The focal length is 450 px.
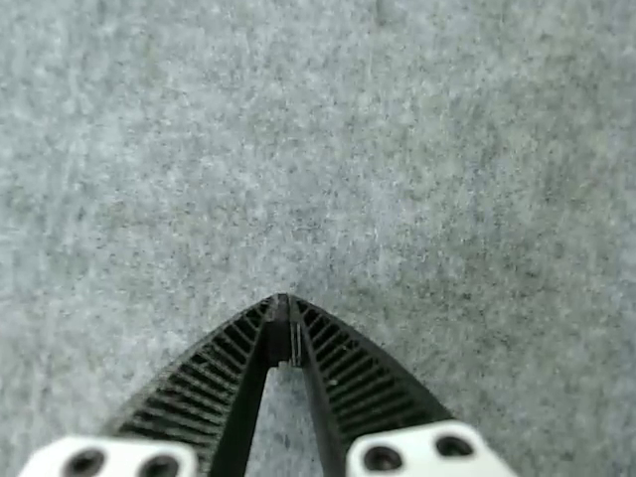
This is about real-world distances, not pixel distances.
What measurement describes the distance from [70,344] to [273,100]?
82 mm

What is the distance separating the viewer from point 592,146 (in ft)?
0.382

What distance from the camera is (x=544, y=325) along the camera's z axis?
0.113 meters

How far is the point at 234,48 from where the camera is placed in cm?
12.1

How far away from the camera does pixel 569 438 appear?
0.361ft

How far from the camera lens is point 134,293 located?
0.380ft

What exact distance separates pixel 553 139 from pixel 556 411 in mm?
68

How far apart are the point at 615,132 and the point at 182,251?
116 millimetres

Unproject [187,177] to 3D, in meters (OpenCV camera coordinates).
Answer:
(-0.031, -0.014, 0.118)

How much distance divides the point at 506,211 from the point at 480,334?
0.032m

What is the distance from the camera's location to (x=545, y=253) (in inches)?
4.49

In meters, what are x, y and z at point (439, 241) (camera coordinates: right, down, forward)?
(0.034, 0.002, 0.115)

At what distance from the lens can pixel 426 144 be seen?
117 mm

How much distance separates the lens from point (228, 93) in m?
0.120

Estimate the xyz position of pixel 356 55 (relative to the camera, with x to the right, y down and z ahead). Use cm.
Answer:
(1.3, -4.7, 12.0)

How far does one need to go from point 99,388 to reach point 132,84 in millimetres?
79

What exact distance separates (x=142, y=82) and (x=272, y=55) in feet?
0.117

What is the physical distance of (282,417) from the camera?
11.3cm
